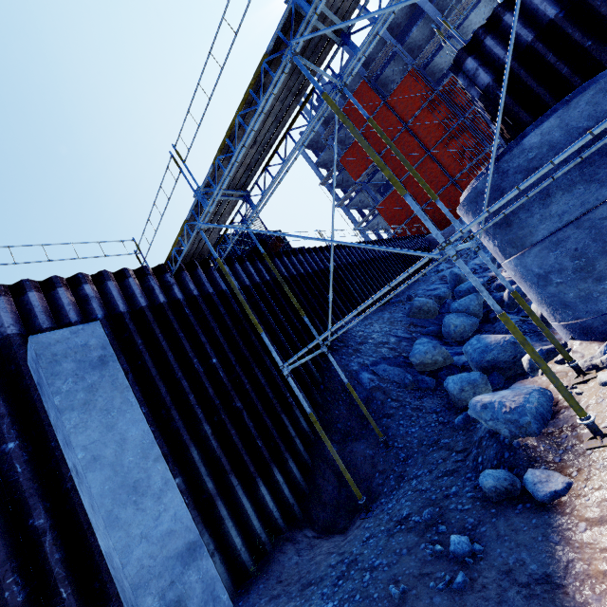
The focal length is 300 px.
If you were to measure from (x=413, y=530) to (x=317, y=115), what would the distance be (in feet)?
25.0

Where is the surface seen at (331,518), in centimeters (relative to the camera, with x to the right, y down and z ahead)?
(64, 490, 692)

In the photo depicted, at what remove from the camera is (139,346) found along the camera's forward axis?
712 cm

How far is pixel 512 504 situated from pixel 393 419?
4.04m

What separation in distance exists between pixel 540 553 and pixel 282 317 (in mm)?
8338

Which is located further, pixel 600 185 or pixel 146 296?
pixel 146 296

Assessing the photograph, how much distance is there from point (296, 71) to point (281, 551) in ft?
31.4

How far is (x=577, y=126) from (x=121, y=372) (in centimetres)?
700

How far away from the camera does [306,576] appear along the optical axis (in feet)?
17.2

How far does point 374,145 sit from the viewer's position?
3550 cm

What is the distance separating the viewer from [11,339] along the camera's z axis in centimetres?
580

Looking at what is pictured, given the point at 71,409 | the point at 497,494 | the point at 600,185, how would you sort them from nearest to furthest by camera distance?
the point at 71,409 < the point at 497,494 < the point at 600,185

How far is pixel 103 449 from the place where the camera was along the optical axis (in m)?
2.80

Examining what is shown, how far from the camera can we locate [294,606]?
4.59 meters

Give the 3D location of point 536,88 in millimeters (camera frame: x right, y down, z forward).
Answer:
(5526, -5098, 7203)

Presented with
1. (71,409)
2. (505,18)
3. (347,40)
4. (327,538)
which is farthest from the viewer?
(505,18)

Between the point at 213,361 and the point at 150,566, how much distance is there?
5617 millimetres

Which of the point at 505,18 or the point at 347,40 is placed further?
the point at 505,18

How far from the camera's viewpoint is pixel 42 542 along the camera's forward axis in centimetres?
468

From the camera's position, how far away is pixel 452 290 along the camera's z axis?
47.6ft

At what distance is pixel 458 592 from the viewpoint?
124 inches

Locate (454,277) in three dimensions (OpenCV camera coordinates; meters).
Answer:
(7.21, -1.24, 14.47)

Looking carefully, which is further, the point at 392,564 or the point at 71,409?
the point at 392,564
